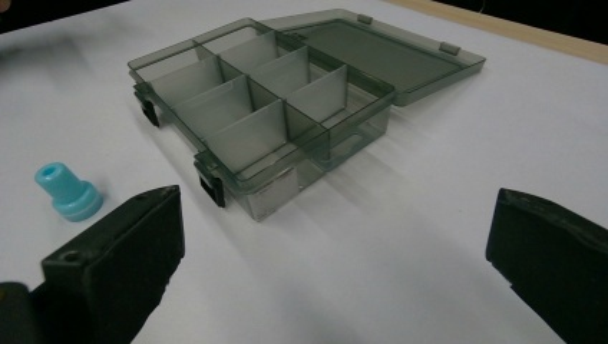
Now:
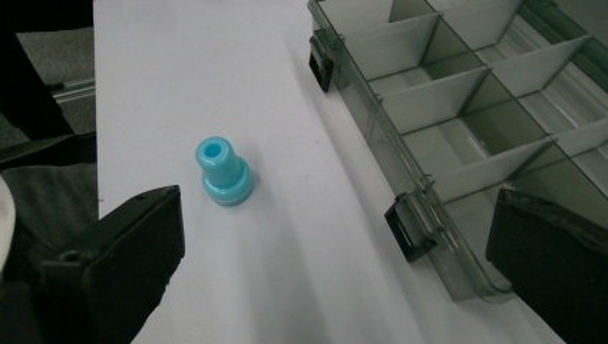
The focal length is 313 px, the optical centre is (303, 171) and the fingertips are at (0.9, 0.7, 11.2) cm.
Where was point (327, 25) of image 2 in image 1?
[139, 79]
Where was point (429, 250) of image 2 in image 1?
[221, 187]
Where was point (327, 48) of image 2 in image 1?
[143, 93]
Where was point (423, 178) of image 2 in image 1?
[199, 142]
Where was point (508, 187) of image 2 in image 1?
[291, 145]
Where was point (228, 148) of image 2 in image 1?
[62, 167]
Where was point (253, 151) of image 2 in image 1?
[102, 179]
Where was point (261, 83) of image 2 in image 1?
[108, 136]
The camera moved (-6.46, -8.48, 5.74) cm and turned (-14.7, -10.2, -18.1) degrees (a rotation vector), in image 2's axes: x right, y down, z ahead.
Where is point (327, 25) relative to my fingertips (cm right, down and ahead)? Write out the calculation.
In image 1: (139, 79)
Lens distortion: small
With the camera's turn undone = (139, 79) rotated by (14.7, 10.2, 18.1) degrees = (238, -50)
Parallax in x = 238 − 327 = -89 px
Pixels from centre = 238 − 303 = -65 px
Depth = (focal length × move right − pixels from centre × move ahead) / parallax = (313 × (-6.46) − (-65) × 5.74) / (-89) = (-2021.98 − (-373.1)) / (-89) = -1648.88 / (-89) = 18.5 cm
Right of the camera = (x − centre x) × depth / focal length = (327 − 303) × 18.5 / 313 = 1.4 cm
Down from the camera = (y − centre y) × depth / focal length = (25 − 171) × 18.5 / 313 = -8.6 cm
From the fingertips = (right, down, depth) − fingertips = (1.4, -8.6, 18.5) − (0.9, 0.7, 11.2) = (0.5, -9.3, 7.3) cm
Would closing now pinch that exact spot? no
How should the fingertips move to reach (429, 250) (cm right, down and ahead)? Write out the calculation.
In image 1: (221, 187)
Lens distortion: small
With the camera's turn undone = (221, 187) rotated by (14.7, 10.2, 18.1) degrees = (288, 90)
Parallax in y = 90 − 250 = -160 px
Pixels from centre = 90 − 171 = -81 px
Depth = (focal length × move down − pixels from centre × move ahead) / parallax = (313 × (-8.48) − (-81) × 5.74) / (-160) = (-2654.24 − (-464.94)) / (-160) = -2189.3 / (-160) = 13.7 cm
Right of the camera = (x − centre x) × depth / focal length = (429 − 303) × 13.7 / 313 = 5.5 cm
Down from the camera = (y − centre y) × depth / focal length = (250 − 171) × 13.7 / 313 = 3.5 cm
From the fingertips = (right, down, depth) − fingertips = (5.5, 3.5, 13.7) − (0.9, 0.7, 11.2) = (4.6, 2.8, 2.5) cm
Would closing now pinch that exact spot? no
